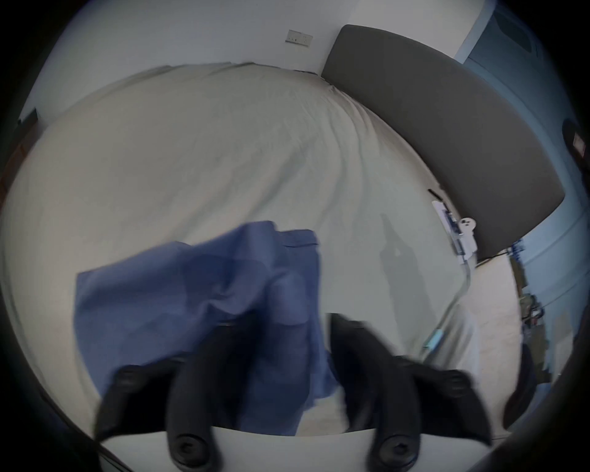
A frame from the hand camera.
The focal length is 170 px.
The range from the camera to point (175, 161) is 21 cm.
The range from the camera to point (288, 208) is 23 cm.
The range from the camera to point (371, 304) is 21 cm.
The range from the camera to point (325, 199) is 27 cm.
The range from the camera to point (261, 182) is 24 cm.
